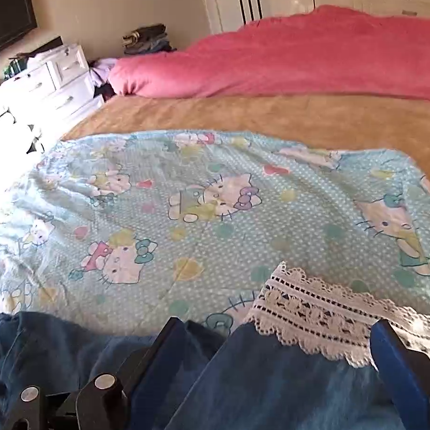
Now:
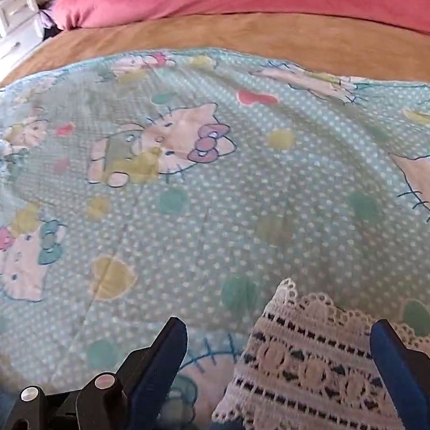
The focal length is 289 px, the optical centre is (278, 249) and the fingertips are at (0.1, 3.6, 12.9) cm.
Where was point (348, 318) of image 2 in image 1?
[312, 281]
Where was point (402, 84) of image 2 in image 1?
[372, 151]
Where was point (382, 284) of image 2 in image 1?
[339, 270]
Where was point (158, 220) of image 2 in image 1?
[216, 240]
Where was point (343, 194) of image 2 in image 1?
[321, 224]
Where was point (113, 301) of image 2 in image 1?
[189, 280]
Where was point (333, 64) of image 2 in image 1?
[329, 140]
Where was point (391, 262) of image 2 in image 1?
[346, 259]
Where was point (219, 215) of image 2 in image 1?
[251, 237]
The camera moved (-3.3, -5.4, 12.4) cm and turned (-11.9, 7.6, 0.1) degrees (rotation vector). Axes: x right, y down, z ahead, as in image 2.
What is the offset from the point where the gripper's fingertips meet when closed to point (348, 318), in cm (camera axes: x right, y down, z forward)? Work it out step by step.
Same point in image 1: (312, 281)
Lens distortion: small
Corrected for the turn = (312, 281) rotated by (11.9, -7.6, -0.1) degrees = (273, 221)
Shift in y = 221 - 318 = -97 px
Pixels from centre = 221 - 249 = -28 px
Depth = (focal length × move down - pixels from centre × move ahead) / shift = (289 × (-5.4) - (-28) × 12.4) / (-97) = (-1560.6 - (-347.2)) / (-97) = -1213.4 / (-97) = 12.5 cm
Right of the camera ≈ 3.2 cm
Down from the camera ≈ 3.1 cm
From the fingertips = (right, down, depth) - fingertips = (3.2, 3.1, 12.5) - (0.1, 3.6, 12.9) = (3.1, -0.5, -0.4) cm
Is that point where the fingertips would close? maybe
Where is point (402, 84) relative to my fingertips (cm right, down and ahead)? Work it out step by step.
Same point in image 1: (372, 151)
Lens distortion: too large to triangulate
Depth ≈ 21.0 cm
Right of the camera ≈ 11.1 cm
Down from the camera ≈ -14.8 cm
From the fingertips = (right, down, depth) - fingertips = (11.1, -14.8, 21.0) - (0.1, 3.6, 12.9) = (11.0, -18.4, 8.1) cm
Is that point where the fingertips would close? no
